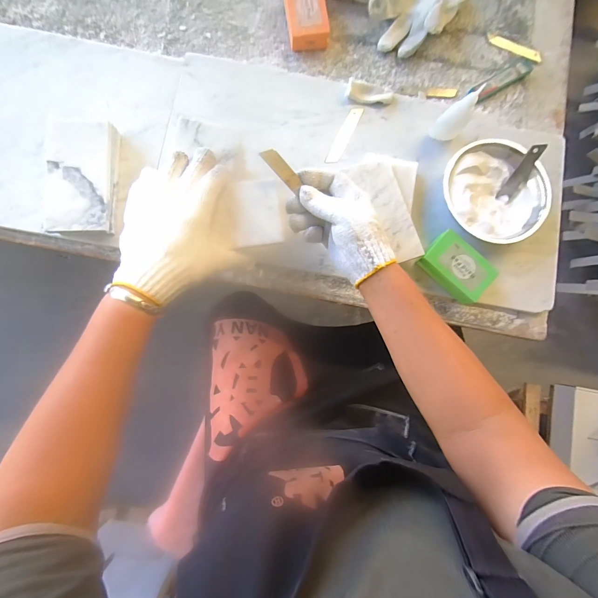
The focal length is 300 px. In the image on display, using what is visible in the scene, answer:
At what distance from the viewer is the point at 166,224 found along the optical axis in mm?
303

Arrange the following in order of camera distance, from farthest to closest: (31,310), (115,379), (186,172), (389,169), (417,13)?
(31,310) → (417,13) → (389,169) → (186,172) → (115,379)

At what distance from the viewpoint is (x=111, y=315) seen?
0.889 feet

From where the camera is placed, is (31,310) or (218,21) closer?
(218,21)

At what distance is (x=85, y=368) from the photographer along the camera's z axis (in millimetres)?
254

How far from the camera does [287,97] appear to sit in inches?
18.50

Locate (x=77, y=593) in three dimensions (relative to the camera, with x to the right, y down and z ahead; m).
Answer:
(-0.144, 0.191, 0.197)

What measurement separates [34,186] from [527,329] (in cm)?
76.1

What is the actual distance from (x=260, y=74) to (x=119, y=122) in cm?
22.5

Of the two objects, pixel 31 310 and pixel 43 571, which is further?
pixel 31 310

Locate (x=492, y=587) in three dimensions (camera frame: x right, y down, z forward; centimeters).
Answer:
(10.6, 15.8, 16.6)

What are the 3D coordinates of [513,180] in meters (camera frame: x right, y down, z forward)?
(0.311, -0.173, 0.442)

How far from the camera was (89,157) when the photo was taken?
40.7 cm

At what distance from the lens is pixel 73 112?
445 mm

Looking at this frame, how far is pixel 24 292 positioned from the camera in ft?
4.15

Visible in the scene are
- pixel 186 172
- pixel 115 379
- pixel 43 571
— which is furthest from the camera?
pixel 186 172

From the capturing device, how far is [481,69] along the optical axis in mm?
495

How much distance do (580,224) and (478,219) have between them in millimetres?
1290

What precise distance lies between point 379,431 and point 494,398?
146 mm

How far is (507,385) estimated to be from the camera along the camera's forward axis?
140.1cm

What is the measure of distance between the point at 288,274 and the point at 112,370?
0.834 ft

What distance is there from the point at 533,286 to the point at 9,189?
78.2 centimetres
